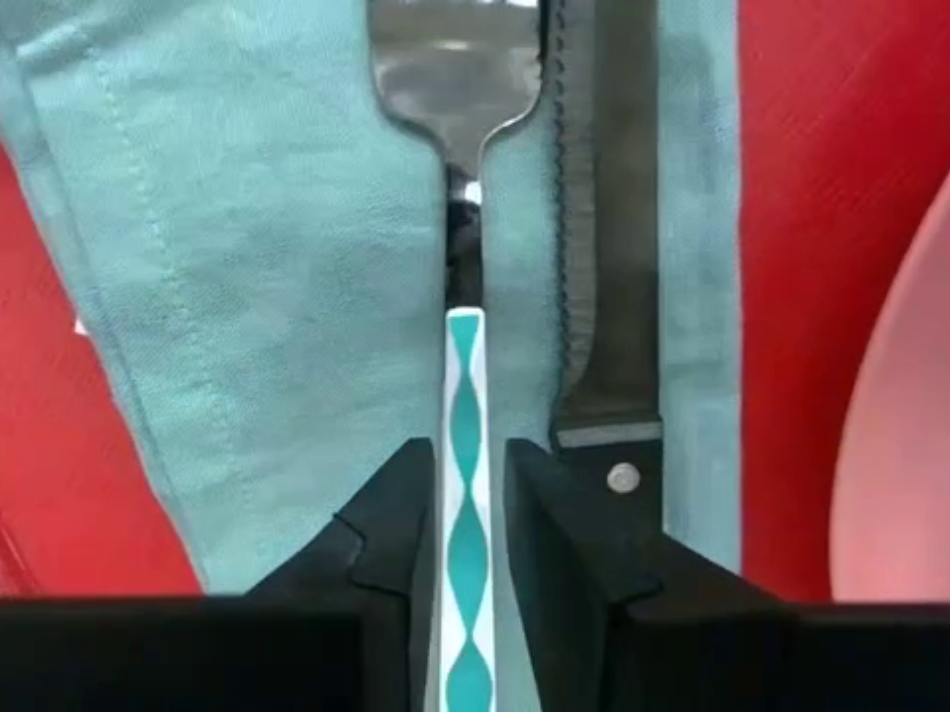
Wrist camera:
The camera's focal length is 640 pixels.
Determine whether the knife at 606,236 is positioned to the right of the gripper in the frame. Yes
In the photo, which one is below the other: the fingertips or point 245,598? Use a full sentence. Point 245,598 appears below the fingertips in the photo.
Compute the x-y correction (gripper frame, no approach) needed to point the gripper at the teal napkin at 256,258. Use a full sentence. The in-plane displacement from the gripper axis to the teal napkin at 256,258 amounts to 38mm left and 34mm up.
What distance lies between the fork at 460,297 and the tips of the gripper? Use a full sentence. Distance from the claw tips to the fork at 460,297 is estimated at 31mm.
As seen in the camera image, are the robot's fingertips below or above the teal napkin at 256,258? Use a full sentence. The robot's fingertips appear below the teal napkin at 256,258 in the camera image.
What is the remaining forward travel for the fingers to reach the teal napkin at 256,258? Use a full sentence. The gripper's remaining advance to be level with the teal napkin at 256,258 is 14mm.
